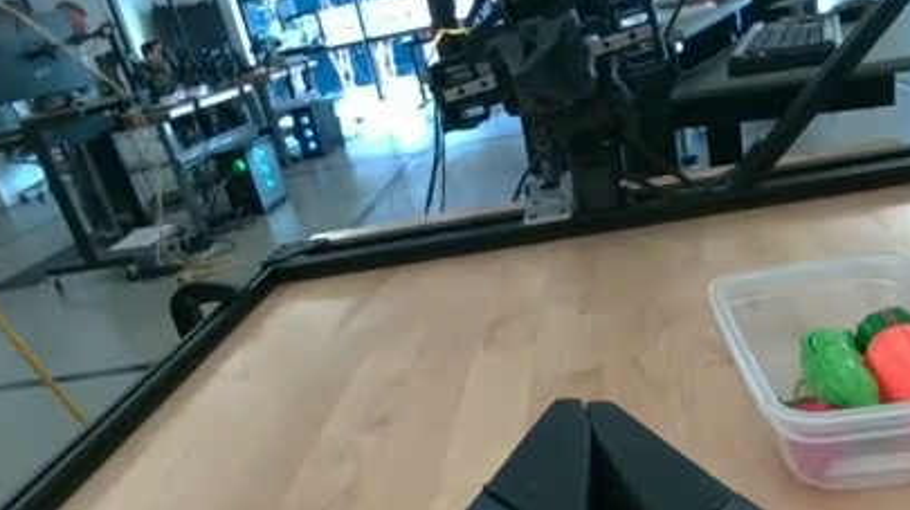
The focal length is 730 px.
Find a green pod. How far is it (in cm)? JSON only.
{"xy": [830, 360], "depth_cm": 38.1}
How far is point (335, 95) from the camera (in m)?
4.824
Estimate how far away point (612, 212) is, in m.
0.746
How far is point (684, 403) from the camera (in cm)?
43.9
